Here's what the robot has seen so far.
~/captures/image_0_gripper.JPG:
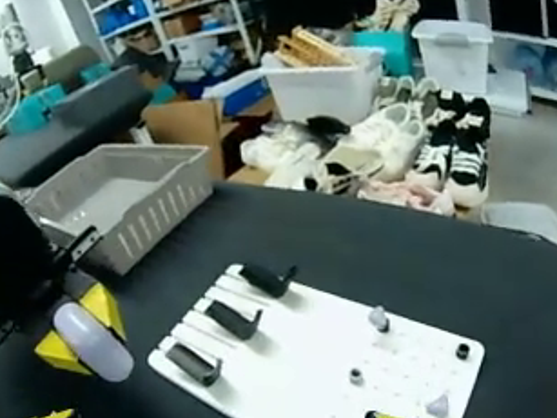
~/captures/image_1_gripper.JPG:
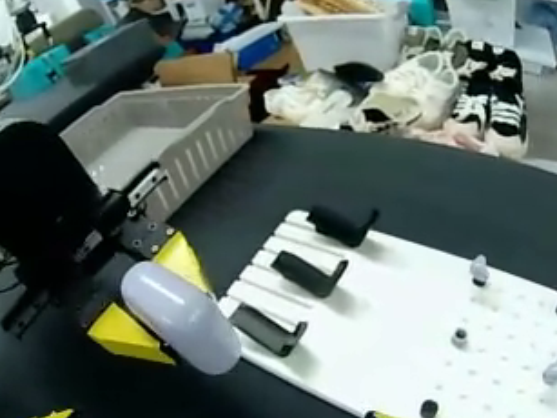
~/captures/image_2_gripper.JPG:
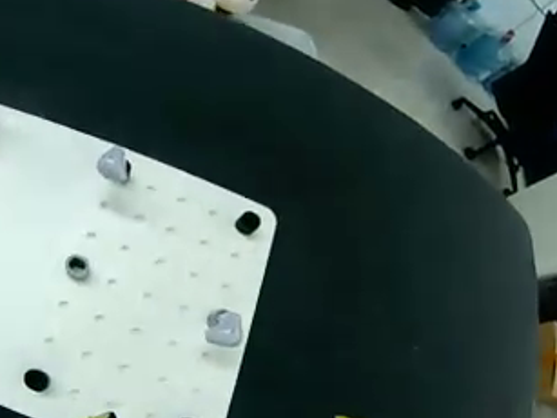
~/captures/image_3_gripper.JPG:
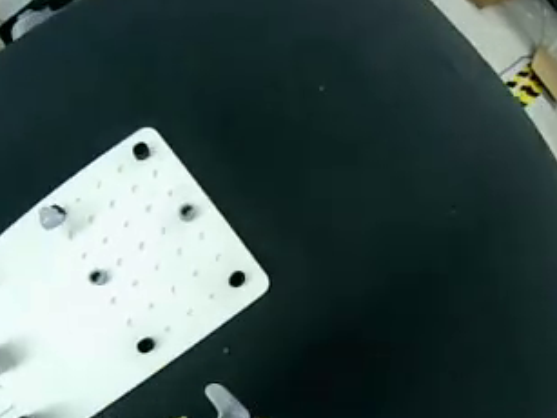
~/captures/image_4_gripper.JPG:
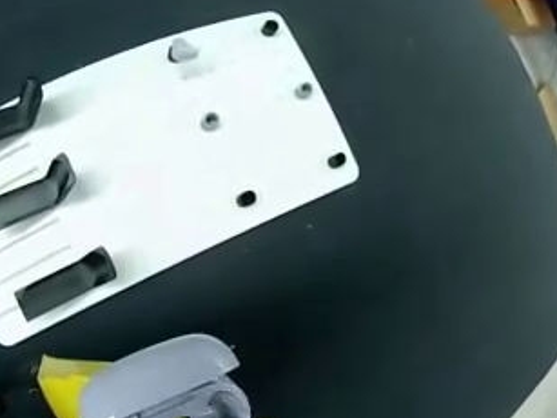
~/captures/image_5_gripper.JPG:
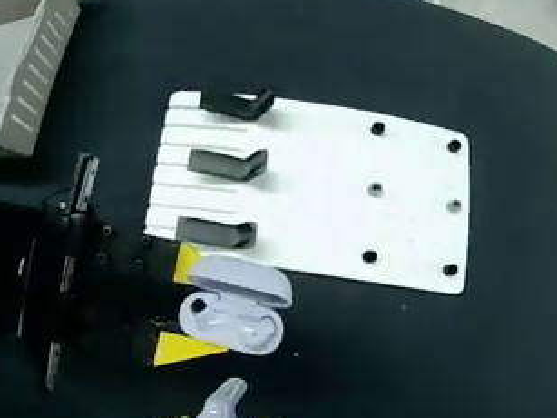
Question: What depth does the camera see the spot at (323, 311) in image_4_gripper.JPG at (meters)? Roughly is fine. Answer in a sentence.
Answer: The camera depth at the spot at (323, 311) in image_4_gripper.JPG is 0.29m.

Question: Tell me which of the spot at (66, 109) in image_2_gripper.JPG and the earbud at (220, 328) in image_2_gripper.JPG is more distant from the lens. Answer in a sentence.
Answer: Between the spot at (66, 109) in image_2_gripper.JPG and the earbud at (220, 328) in image_2_gripper.JPG, the more distant from the lens is the spot at (66, 109) in image_2_gripper.JPG.

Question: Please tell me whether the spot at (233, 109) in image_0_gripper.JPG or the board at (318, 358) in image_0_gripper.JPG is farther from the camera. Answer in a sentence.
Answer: Between the board at (318, 358) in image_0_gripper.JPG and the spot at (233, 109) in image_0_gripper.JPG, the one that lies farther from the camera is the spot at (233, 109) in image_0_gripper.JPG.

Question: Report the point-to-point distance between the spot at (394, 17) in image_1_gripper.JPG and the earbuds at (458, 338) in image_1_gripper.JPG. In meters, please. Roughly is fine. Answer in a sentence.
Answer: The spot at (394, 17) in image_1_gripper.JPG and the earbuds at (458, 338) in image_1_gripper.JPG sit about 1.13m from each other.

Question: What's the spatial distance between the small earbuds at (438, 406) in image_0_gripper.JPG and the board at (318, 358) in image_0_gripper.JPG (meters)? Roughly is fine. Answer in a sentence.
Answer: Between the small earbuds at (438, 406) in image_0_gripper.JPG and the board at (318, 358) in image_0_gripper.JPG, the distance is 0.12m.

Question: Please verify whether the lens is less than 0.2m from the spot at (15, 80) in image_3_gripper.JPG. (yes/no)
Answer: No.

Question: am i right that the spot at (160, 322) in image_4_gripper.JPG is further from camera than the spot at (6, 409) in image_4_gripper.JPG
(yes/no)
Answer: Yes.

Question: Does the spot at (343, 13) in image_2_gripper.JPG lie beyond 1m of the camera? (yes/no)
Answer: Yes.

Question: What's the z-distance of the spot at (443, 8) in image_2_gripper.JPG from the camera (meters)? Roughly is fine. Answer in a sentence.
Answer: Measured from the camera, the spot at (443, 8) in image_2_gripper.JPG is 2.49m away.

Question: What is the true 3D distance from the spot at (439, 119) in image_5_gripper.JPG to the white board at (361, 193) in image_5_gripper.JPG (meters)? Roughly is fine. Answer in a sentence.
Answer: Going straight from the spot at (439, 119) in image_5_gripper.JPG to the white board at (361, 193) in image_5_gripper.JPG covers 0.13m.

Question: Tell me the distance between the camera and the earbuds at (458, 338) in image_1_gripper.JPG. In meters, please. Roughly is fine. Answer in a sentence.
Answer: The estimated depth of the earbuds at (458, 338) in image_1_gripper.JPG from the camera is 0.24m.

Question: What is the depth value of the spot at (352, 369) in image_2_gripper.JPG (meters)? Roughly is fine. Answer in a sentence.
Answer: The spot at (352, 369) in image_2_gripper.JPG has a depth from the camera of 0.24m.

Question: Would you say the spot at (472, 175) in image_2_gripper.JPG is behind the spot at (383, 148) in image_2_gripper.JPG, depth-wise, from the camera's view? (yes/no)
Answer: Yes.

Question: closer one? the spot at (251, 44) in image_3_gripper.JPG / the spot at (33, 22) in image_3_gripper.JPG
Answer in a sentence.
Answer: Of the spot at (251, 44) in image_3_gripper.JPG and the spot at (33, 22) in image_3_gripper.JPG, the lower depth value goes to the spot at (251, 44) in image_3_gripper.JPG.

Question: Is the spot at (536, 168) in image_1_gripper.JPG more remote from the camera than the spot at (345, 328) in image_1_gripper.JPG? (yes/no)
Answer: Yes.

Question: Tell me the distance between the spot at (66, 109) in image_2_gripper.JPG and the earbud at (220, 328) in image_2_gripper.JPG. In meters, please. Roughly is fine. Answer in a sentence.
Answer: Taking depth into account, the spot at (66, 109) in image_2_gripper.JPG and the earbud at (220, 328) in image_2_gripper.JPG are 0.17m apart.

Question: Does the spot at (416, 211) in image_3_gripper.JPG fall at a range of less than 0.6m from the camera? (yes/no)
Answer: Yes.

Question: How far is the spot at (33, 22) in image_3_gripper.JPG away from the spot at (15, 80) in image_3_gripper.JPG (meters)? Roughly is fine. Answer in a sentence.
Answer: The spot at (33, 22) in image_3_gripper.JPG and the spot at (15, 80) in image_3_gripper.JPG are 0.86m apart.

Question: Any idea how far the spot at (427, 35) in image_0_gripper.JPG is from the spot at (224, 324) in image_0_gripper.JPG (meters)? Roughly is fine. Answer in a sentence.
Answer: Going straight from the spot at (427, 35) in image_0_gripper.JPG to the spot at (224, 324) in image_0_gripper.JPG covers 1.31m.

